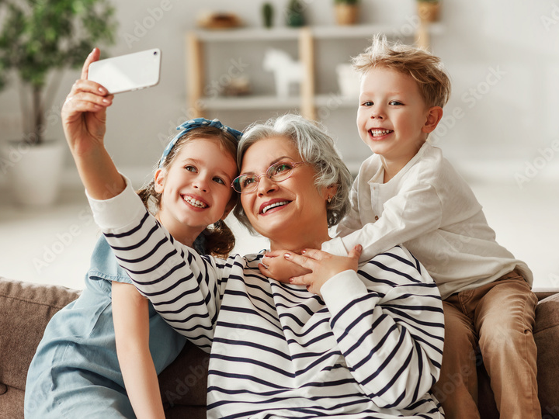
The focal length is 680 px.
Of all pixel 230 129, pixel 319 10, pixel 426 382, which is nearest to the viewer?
pixel 426 382

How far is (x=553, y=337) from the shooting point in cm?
141

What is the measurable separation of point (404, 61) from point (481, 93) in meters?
4.38

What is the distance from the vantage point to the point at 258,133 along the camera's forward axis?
1392 millimetres

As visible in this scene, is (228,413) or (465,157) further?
(465,157)

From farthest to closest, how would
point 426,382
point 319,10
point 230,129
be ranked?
point 319,10
point 230,129
point 426,382

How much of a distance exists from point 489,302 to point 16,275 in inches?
109

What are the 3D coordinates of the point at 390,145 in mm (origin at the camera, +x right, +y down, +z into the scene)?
(263, -153, 1645)

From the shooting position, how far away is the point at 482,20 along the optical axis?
5.63m

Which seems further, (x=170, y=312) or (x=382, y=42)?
(x=382, y=42)

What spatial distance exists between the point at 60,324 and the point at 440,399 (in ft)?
2.48

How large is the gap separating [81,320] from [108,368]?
106 mm

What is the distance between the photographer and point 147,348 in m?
1.18

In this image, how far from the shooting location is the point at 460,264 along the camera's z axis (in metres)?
1.60

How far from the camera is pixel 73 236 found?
14.1 ft

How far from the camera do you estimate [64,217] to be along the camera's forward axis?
15.7 feet

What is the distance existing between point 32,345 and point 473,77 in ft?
16.4

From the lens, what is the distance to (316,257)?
1.28m

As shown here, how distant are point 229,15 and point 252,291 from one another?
455 cm

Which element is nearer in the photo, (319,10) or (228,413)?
(228,413)

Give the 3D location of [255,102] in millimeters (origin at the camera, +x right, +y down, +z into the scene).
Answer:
(-192, -859, 5497)

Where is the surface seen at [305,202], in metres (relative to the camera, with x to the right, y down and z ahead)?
(0.05, -0.01, 1.35)

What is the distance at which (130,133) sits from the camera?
19.0 ft
